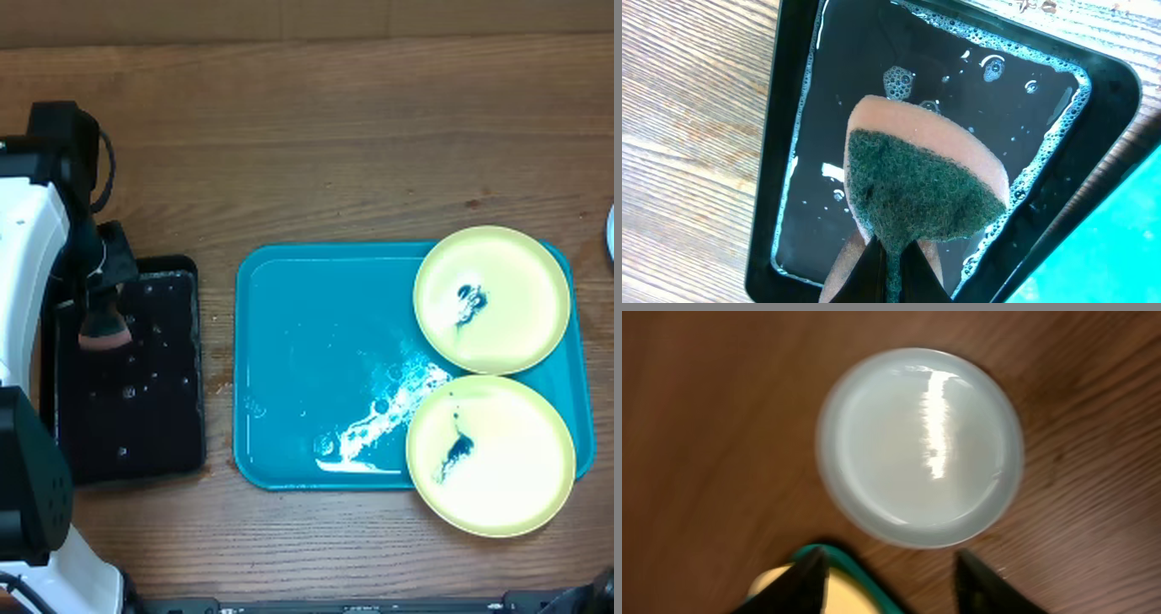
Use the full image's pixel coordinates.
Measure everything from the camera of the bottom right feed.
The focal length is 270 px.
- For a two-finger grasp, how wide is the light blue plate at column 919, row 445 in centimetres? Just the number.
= 20.6
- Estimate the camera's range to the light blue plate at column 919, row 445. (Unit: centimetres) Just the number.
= 26.3
